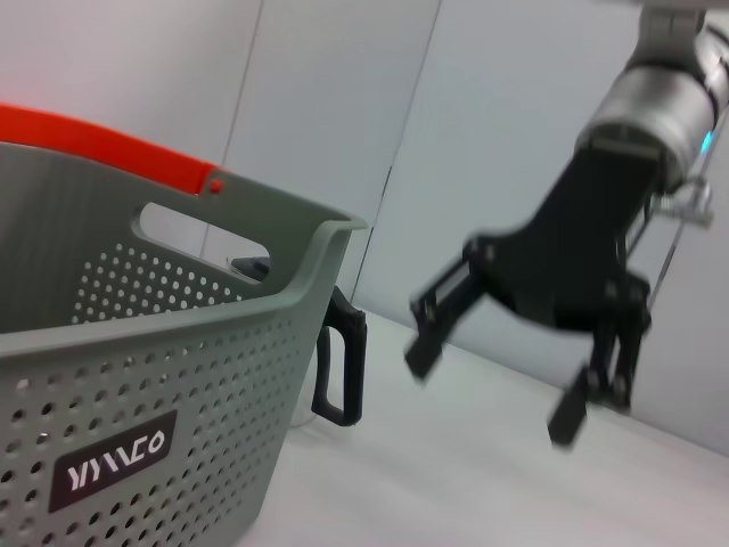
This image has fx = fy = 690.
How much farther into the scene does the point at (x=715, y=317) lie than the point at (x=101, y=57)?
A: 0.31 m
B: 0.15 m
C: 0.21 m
A
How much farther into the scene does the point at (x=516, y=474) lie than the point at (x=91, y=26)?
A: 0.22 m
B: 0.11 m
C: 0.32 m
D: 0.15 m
B
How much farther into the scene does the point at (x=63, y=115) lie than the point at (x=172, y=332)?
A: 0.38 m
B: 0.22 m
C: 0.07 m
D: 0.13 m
B
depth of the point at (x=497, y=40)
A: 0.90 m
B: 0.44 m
A
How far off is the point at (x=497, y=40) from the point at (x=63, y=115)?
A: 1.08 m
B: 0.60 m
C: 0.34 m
B
